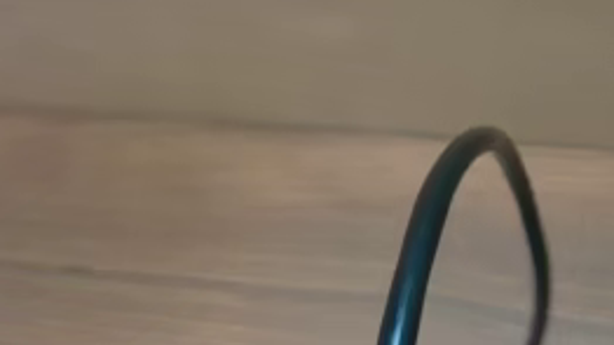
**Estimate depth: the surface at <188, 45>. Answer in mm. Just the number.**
647

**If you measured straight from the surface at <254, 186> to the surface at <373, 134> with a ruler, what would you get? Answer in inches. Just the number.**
4.4

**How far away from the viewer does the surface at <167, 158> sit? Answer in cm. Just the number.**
68.9

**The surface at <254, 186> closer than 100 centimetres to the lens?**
yep

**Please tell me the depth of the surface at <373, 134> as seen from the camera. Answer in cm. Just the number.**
66.6

